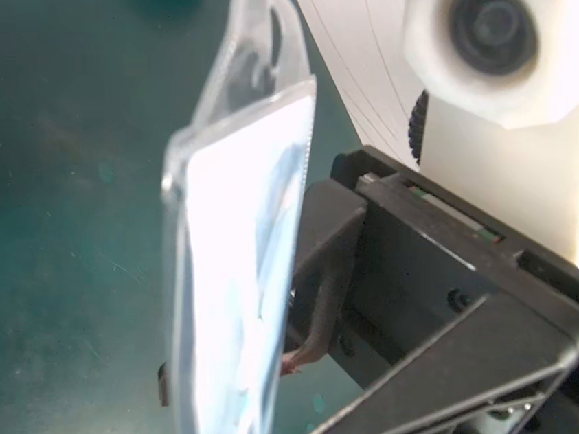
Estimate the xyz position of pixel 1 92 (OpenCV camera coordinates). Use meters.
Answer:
(-0.181, -0.074, 0.273)

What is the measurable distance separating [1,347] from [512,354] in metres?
0.243

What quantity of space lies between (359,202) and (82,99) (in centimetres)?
25.0

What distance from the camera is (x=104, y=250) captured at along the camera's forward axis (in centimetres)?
29.9

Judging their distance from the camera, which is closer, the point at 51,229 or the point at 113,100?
the point at 51,229

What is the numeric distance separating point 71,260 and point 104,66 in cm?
14.7

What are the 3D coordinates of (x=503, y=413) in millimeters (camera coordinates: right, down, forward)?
(52, 46, 121)

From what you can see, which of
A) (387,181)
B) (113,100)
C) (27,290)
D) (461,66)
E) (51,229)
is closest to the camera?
(461,66)

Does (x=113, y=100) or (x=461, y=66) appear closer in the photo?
(x=461, y=66)

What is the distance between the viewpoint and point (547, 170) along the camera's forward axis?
134 mm

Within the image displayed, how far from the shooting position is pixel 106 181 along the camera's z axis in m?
0.316

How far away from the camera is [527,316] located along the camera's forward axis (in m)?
0.124

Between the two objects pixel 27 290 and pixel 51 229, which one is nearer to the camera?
pixel 27 290

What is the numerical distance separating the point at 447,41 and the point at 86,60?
299 mm

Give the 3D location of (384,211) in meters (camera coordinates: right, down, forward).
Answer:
(0.027, -0.001, 0.147)

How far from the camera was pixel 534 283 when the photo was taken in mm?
130

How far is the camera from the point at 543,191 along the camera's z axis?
0.450ft

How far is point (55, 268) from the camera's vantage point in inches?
10.55

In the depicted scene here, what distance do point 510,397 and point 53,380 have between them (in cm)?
23.7

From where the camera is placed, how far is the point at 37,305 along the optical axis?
253 millimetres

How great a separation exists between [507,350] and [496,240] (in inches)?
1.25

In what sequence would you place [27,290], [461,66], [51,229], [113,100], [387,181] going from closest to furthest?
[461,66] < [387,181] < [27,290] < [51,229] < [113,100]

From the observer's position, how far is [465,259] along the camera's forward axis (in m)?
0.133
